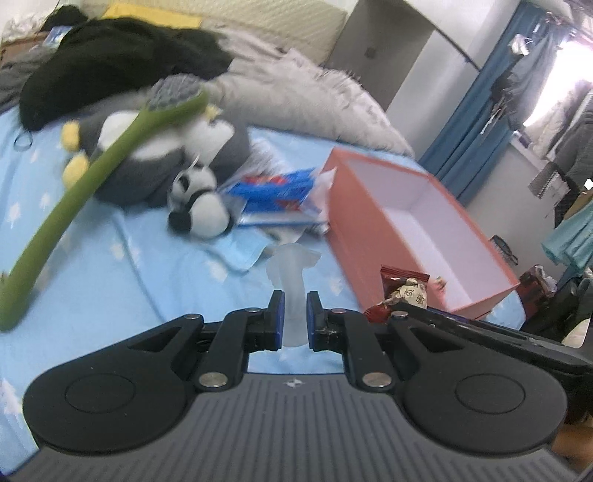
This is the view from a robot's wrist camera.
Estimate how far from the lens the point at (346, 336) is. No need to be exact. ~3 inches
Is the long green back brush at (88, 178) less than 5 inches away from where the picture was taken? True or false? false
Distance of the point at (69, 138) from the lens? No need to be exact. ~11 inches
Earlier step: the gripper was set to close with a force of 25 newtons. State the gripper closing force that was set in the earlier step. 25 newtons
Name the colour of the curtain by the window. Blue
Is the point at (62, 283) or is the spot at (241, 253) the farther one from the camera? the spot at (241, 253)
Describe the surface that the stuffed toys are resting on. They are resting on a bed covered with a light blue sheet with a star pattern.
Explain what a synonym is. A synonym is a word that has the same or nearly the same meaning as another word.
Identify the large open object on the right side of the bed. A pink box
